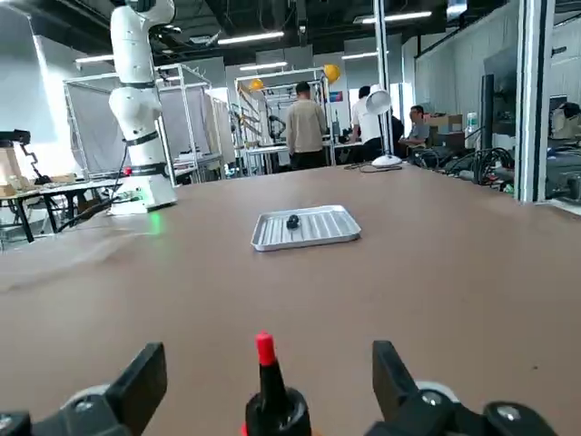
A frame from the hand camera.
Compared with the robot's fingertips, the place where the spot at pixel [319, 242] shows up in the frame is higher.
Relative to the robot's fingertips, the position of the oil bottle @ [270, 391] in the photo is lower.
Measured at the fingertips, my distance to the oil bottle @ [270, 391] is 36 mm.
